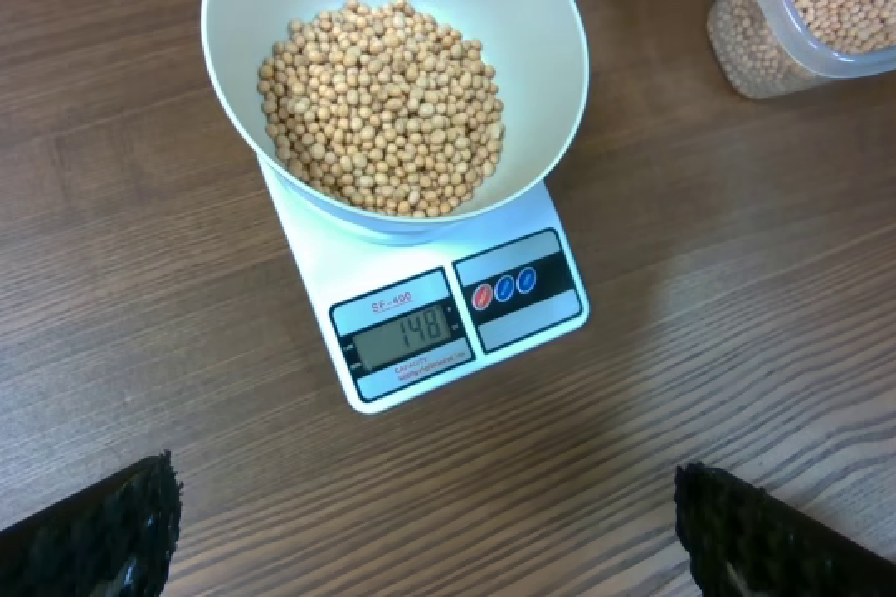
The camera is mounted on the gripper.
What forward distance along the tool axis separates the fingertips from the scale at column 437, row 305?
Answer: 19.7 centimeters
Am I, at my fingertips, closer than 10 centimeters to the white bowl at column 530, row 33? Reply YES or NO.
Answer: NO
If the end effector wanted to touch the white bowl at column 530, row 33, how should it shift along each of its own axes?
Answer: 4.5 centimeters right; 7.3 centimeters up; 23.6 centimeters forward
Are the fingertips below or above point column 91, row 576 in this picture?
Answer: above
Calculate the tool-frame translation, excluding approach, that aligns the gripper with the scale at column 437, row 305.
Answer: 0.2 centimeters left; 6.3 centimeters down
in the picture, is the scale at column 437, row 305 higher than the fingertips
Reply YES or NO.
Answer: YES
